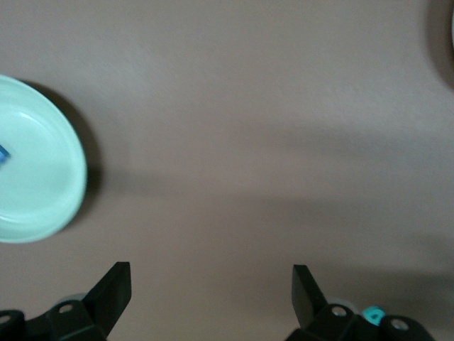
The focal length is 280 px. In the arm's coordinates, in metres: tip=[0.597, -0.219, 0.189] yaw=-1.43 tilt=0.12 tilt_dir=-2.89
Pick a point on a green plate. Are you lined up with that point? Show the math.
Green plate: at (43, 166)
Going straight down, the gripper lands at: (218, 190)
Gap right in the picture ≈ -0.218 m
Gap up in the picture ≈ 0.038 m
Picture right, in the arm's axes = (cos(yaw), sin(yaw)) = (cos(-1.43), sin(-1.43)) = (0.140, -0.990)
Picture up, in the arm's axes = (-sin(yaw), cos(yaw)) = (0.990, 0.140)
Move = gap right × picture right + gap up × picture up = -0.218 × (0.140, -0.990) + 0.038 × (0.990, 0.140) = (0.007, 0.221) m
Goal = tip + move = (0.597, -0.219) + (0.007, 0.221) = (0.604, 0.002) m
Length of the move = √(0.007² + 0.221²) = 0.221 m
Lined up (within 0.02 m)? 0.221 ≥ 0.02, so no
